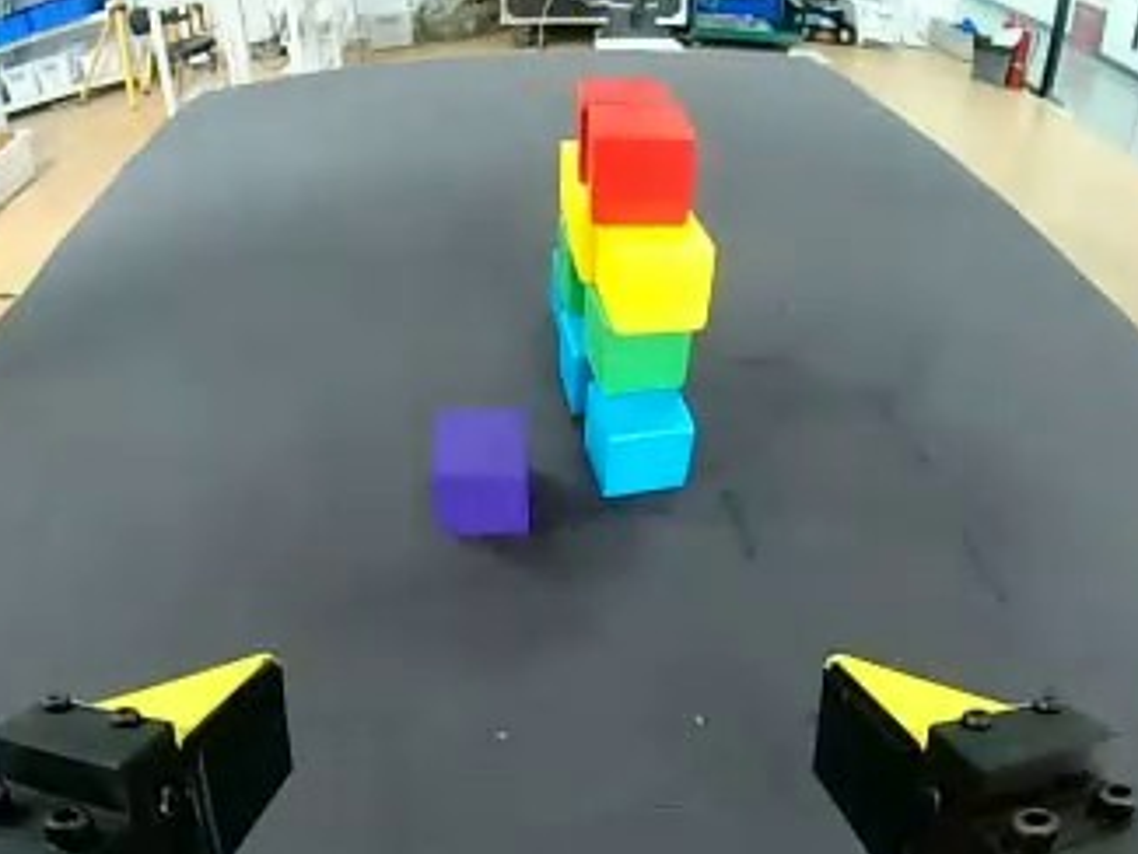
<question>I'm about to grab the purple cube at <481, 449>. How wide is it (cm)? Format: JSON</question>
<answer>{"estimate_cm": 3.0}</answer>
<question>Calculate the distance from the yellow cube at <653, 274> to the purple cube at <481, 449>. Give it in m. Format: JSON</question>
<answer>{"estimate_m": 0.076}</answer>
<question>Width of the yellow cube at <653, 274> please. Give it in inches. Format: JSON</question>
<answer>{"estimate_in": 1.4}</answer>
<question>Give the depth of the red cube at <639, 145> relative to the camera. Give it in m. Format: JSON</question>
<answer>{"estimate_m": 0.205}</answer>
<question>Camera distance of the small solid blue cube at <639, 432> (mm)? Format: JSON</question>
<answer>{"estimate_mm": 241}</answer>
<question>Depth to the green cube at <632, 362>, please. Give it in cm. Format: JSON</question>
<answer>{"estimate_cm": 24.1}</answer>
